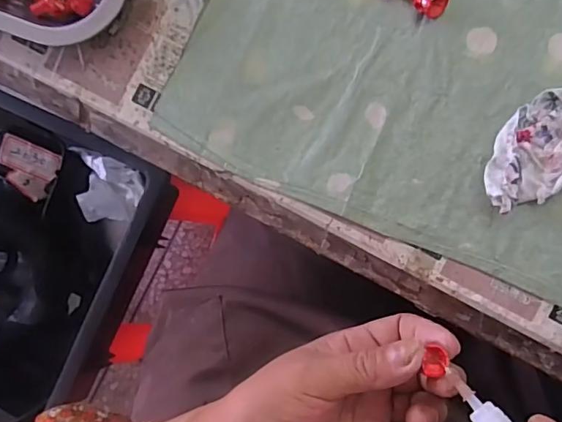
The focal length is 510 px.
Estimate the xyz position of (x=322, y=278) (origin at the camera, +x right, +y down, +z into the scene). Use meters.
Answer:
(0.035, 0.056, 0.414)

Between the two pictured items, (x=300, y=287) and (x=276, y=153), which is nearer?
(x=276, y=153)

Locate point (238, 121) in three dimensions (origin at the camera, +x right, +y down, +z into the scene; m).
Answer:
(-0.025, -0.054, 0.320)

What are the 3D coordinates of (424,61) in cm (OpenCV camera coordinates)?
(8.6, -8.8, 30.3)

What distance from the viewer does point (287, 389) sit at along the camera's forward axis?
257mm

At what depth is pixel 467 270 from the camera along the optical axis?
0.28m

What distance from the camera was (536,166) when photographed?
276mm

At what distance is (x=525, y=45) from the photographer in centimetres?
29.2

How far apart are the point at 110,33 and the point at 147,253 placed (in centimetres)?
29.9

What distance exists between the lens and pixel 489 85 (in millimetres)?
295

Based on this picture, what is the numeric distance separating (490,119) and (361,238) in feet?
0.34

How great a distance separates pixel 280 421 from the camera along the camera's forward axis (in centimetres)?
25.4

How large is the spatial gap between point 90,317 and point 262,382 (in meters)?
0.31

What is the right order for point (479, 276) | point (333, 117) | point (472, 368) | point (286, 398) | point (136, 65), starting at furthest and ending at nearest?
point (472, 368) → point (136, 65) → point (333, 117) → point (479, 276) → point (286, 398)

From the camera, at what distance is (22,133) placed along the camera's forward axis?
23.66 inches

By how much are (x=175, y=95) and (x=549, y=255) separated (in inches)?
9.64

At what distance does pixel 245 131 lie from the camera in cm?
31.8

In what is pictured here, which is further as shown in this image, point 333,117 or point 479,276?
point 333,117

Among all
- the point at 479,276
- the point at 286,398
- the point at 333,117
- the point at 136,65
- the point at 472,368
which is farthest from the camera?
the point at 472,368

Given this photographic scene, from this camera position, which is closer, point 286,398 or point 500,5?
point 286,398

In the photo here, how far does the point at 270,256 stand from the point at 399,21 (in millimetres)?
211

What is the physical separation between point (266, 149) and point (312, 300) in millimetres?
147

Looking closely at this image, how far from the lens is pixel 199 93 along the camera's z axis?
0.33m
